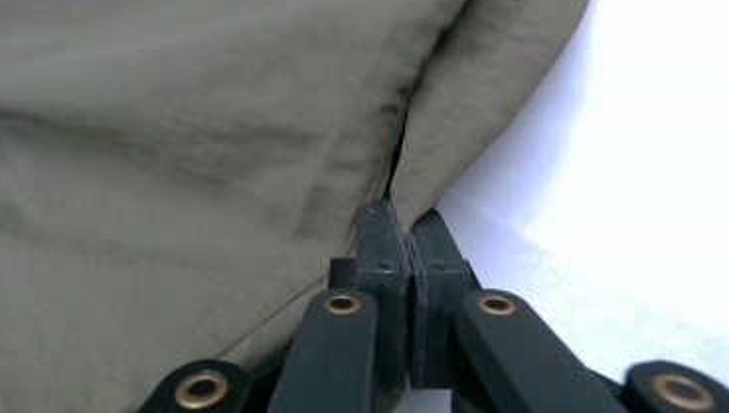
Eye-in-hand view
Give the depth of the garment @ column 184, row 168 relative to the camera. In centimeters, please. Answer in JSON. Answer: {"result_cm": 16}
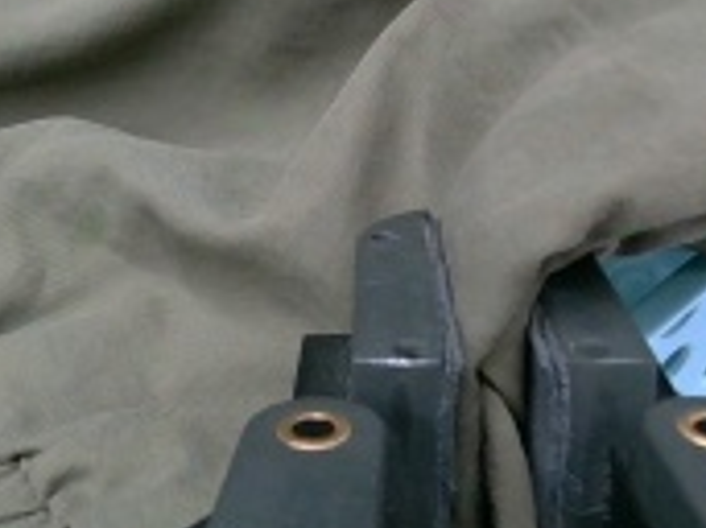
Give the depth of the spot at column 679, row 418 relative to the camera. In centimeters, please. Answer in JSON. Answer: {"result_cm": 7}
